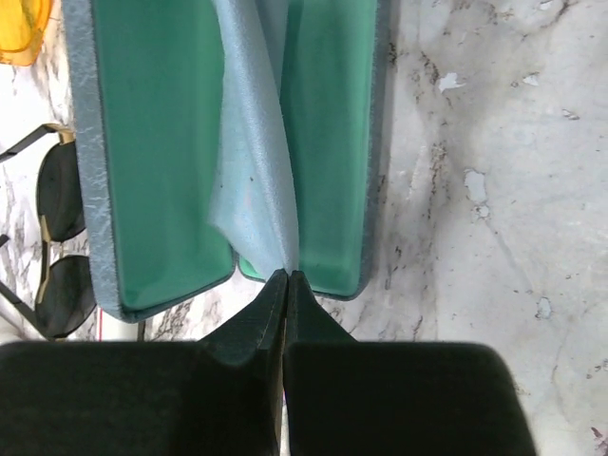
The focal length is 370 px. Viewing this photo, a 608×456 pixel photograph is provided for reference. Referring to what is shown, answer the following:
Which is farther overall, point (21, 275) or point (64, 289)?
point (21, 275)

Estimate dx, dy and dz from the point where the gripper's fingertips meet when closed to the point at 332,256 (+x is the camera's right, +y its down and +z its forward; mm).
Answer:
(19, -7, 26)

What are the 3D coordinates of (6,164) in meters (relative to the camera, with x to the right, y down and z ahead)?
(-0.251, -0.056, 0.307)

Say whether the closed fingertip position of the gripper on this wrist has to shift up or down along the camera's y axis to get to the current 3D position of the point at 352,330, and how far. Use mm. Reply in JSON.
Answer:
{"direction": "down", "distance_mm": 29}

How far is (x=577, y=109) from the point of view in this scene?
0.13 meters

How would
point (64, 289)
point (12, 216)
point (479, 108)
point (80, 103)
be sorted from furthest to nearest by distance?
point (12, 216) > point (64, 289) > point (479, 108) > point (80, 103)

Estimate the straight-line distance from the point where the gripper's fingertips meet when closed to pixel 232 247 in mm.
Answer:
50

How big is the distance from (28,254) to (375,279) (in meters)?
0.31

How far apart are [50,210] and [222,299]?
10.8cm

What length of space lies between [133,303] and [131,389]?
11.8 cm

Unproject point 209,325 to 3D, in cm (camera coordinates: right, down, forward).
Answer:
(-6.1, 5.8, 23.1)

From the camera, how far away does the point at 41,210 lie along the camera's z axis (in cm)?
20.0

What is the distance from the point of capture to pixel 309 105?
0.17 meters

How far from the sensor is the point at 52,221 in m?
0.21

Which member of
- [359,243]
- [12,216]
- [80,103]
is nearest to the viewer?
[80,103]

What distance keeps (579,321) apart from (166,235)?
0.533ft

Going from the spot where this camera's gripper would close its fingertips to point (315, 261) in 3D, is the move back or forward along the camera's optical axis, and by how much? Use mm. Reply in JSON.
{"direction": "forward", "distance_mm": 31}

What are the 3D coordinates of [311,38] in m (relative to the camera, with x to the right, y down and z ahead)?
(0.002, -0.084, 0.161)

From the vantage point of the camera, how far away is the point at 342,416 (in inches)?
1.17

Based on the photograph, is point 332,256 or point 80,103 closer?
point 80,103

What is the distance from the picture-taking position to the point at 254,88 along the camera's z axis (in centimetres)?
13.6

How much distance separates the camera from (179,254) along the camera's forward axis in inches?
6.14

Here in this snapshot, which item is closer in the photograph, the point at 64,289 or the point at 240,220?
the point at 240,220

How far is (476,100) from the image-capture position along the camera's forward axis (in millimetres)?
140

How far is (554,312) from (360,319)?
0.264 feet

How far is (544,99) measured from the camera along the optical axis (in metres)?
0.13

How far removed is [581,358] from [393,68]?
13.5 centimetres
